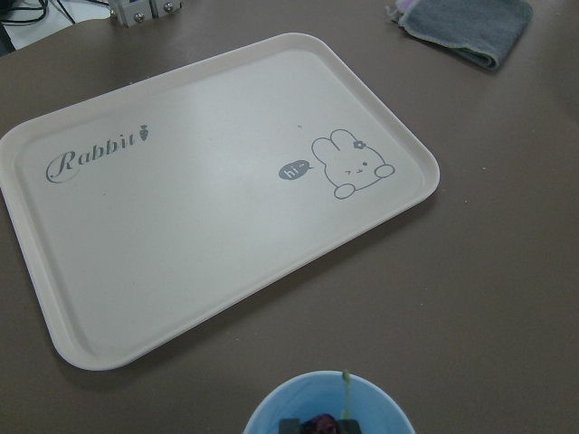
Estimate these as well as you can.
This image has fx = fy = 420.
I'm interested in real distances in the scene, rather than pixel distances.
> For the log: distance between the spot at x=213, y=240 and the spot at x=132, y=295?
6.7 centimetres or so.
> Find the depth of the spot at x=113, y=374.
25.9 centimetres.
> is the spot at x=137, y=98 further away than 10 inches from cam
yep
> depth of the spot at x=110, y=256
Looks like 29.8 centimetres.
